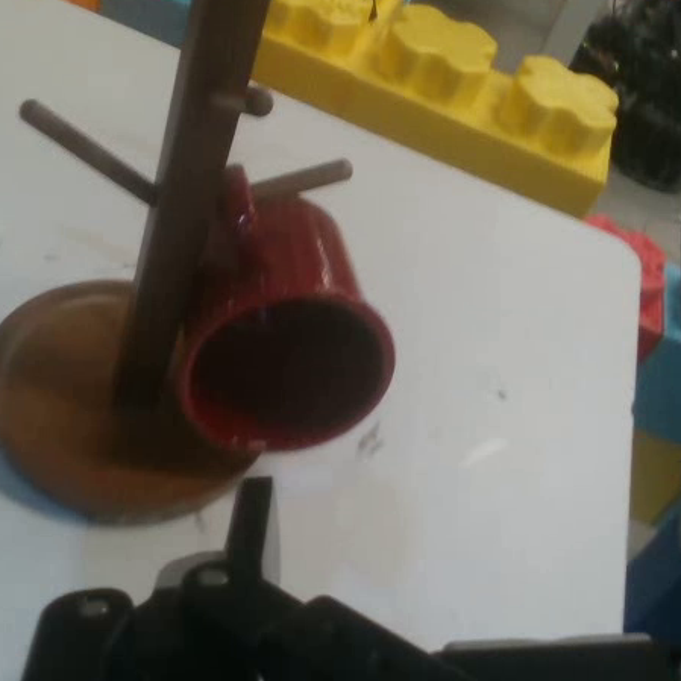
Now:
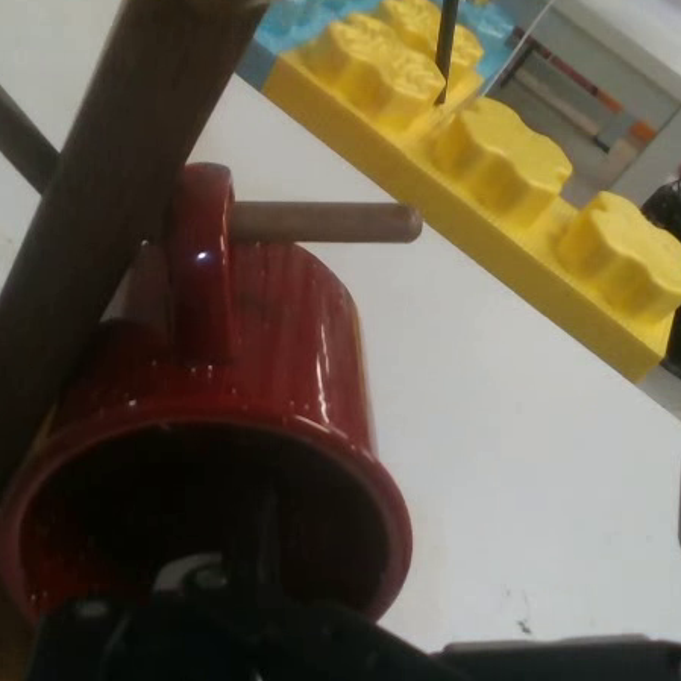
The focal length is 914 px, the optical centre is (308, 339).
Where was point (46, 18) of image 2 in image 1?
[60, 65]
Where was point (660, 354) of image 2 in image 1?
[603, 181]
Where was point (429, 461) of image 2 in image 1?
[418, 307]
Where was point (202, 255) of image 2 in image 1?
[242, 218]
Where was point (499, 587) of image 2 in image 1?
[482, 374]
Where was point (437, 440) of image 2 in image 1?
[421, 292]
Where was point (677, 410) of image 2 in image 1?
[663, 220]
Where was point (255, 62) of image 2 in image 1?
hidden
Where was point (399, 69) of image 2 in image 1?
[331, 2]
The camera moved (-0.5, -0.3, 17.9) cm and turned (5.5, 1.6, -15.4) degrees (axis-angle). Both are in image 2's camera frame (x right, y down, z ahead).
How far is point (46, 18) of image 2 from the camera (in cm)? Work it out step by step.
In image 1: (60, 65)
Lens distortion: small
With the camera's turn undone = (60, 65) rotated by (-5.5, -1.6, 15.4) degrees = (108, 98)
Shift in y = 98 - 18 = 80 px
Pixels from centre = 98 - 339 = -241 px
Depth = (focal length * move down - pixels from centre * move ahead) / shift = (914 * (-0.3) - (-241) * 17.9) / 80 = (-274.2 - (-4313.9)) / 80 = 4039.7 / 80 = 50.5 cm
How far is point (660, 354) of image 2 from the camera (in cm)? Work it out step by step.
In image 1: (603, 181)
Lens distortion: small
With the camera's turn undone = (603, 181) rotated by (-5.5, -1.6, 15.4) degrees = (592, 349)
Shift in x = 592 - 660 = -68 px
Pixels from centre = 592 - 308 = 284 px
Depth = (focal length * move right - pixels from centre * move ahead) / shift = (914 * (-0.5) - 284 * 17.9) / (-68) = (-457 - 5083.6) / (-68) = -5540.6 / (-68) = 81.5 cm
